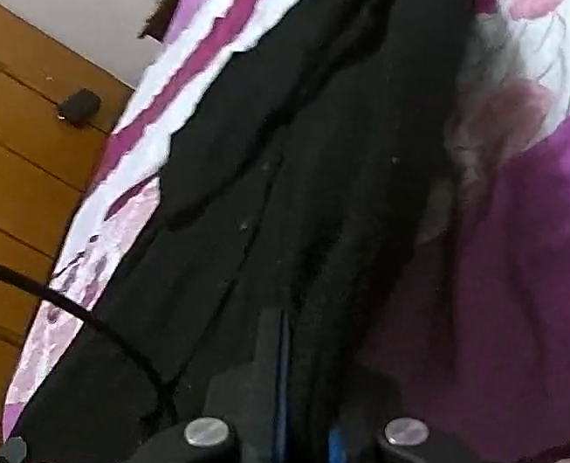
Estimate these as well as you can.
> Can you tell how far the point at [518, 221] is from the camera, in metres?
0.212 metres
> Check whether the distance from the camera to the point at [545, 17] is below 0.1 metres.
No
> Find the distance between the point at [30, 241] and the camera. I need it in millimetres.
2215 millimetres
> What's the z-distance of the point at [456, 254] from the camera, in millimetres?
230 millimetres
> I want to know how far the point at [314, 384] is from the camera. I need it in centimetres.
9.6 centimetres
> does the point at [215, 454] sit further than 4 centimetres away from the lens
Yes
